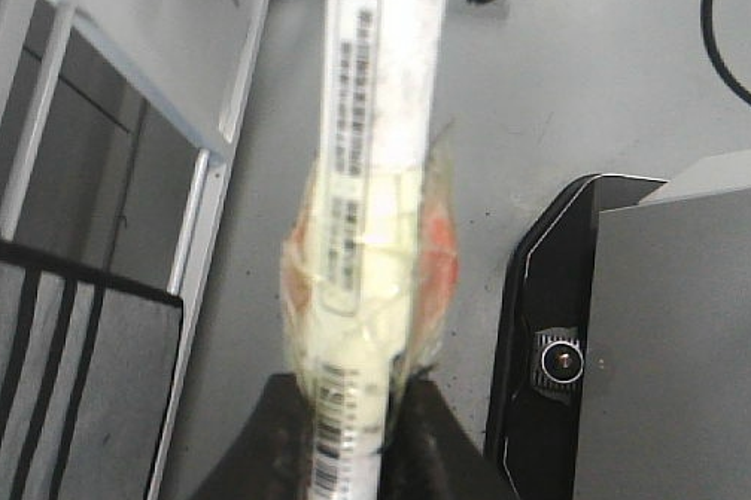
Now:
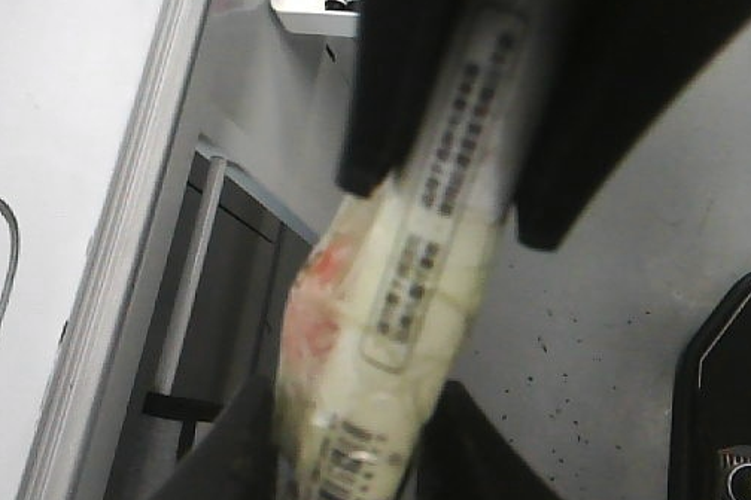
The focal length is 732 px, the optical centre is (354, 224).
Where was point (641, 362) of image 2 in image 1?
[479, 259]
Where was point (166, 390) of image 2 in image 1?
[8, 238]
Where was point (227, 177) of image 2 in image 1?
[75, 29]
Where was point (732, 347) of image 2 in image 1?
[556, 243]
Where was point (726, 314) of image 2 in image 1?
[553, 214]
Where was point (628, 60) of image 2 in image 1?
moved
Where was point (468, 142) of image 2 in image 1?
moved
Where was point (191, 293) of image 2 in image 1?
[36, 143]
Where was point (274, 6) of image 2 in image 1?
out of view
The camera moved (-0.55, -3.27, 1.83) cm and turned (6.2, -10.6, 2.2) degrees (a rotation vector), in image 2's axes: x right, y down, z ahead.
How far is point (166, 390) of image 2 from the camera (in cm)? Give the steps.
In image 1: (8, 238)
Lens distortion: small
Corrected for the turn = (8, 238) rotated by (-6.2, 10.6, -2.2) degrees = (162, 324)
Shift in y = 324 - 390 = -66 px
Pixels from centre = 324 - 224 = 100 px
Depth = (focal length * move down - pixels from centre * move ahead) / shift = (732 * (-3.27) - 100 * 1.83) / (-66) = (-2393.64 - 183) / (-66) = -2576.64 / (-66) = 39.0 cm
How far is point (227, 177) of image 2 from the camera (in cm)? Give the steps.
In image 1: (75, 29)
Lens distortion: small
Corrected for the turn = (75, 29) rotated by (-6.2, 10.6, -2.2) degrees = (220, 127)
Shift in y = 127 - 177 = -50 px
Pixels from centre = 127 - 224 = -97 px
Depth = (focal length * move down - pixels from centre * move ahead) / shift = (732 * (-3.27) - (-97) * 1.83) / (-50) = (-2393.64 - (-177.51)) / (-50) = -2216.13 / (-50) = 44.3 cm
